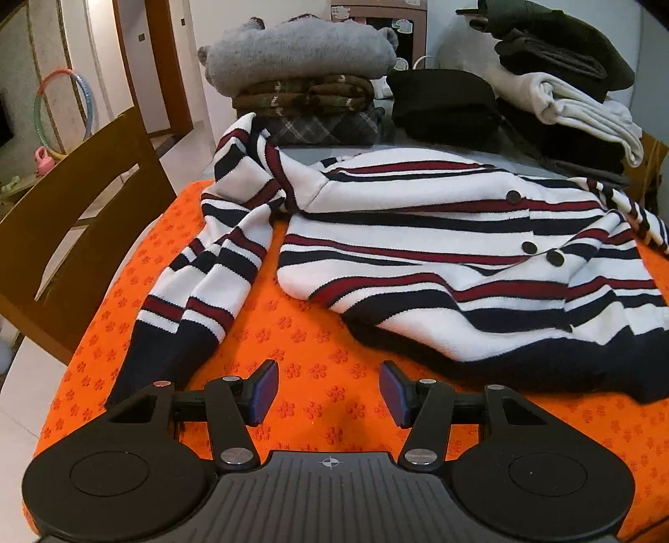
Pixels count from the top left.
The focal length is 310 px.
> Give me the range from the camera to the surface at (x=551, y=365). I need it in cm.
16.1
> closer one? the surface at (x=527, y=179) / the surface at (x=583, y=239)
surface at (x=583, y=239)
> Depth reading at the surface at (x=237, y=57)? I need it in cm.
33.7
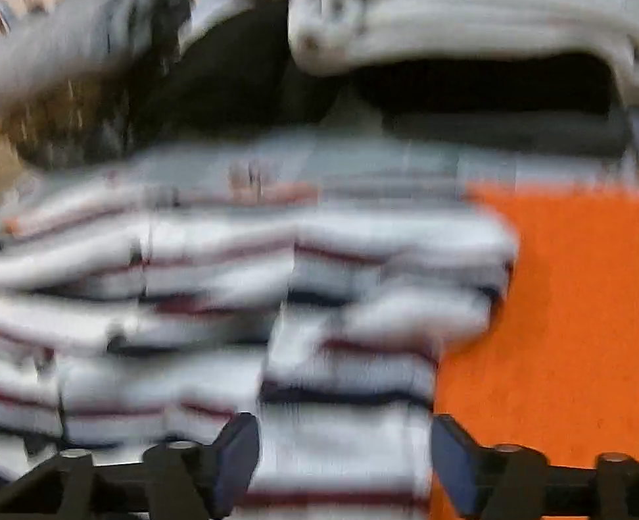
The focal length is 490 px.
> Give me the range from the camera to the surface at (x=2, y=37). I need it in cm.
53.6
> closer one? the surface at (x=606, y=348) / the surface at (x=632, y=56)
surface at (x=606, y=348)
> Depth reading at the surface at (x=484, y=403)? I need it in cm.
24.2
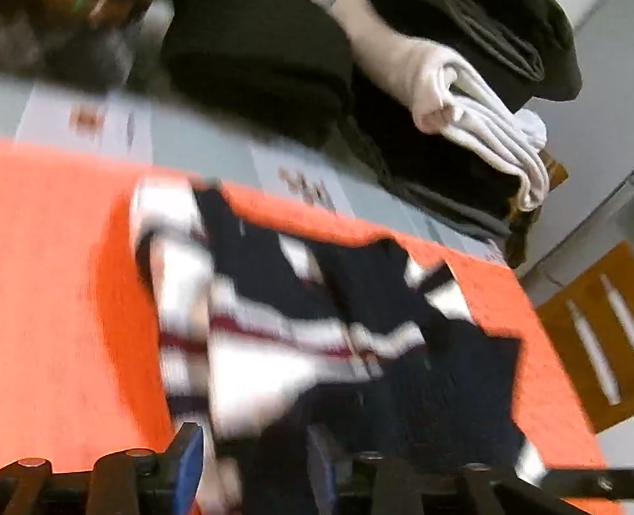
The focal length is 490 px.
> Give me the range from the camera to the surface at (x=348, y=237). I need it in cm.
41.0
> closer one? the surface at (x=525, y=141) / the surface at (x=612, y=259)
surface at (x=525, y=141)
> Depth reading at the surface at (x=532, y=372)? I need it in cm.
46.9
